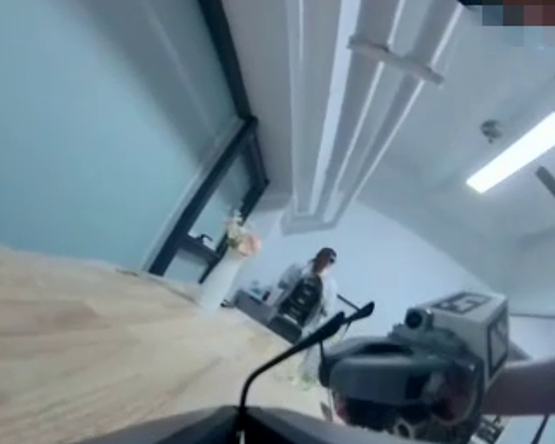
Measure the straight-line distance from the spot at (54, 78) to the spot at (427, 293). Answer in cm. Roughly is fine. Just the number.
415

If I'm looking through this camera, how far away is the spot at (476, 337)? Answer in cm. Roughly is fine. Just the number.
18

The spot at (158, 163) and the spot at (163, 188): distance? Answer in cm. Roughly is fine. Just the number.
16

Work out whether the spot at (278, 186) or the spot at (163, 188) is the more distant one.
spot at (278, 186)

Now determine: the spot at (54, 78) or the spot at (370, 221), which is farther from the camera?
spot at (370, 221)

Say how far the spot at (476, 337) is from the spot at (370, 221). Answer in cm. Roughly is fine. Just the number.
377

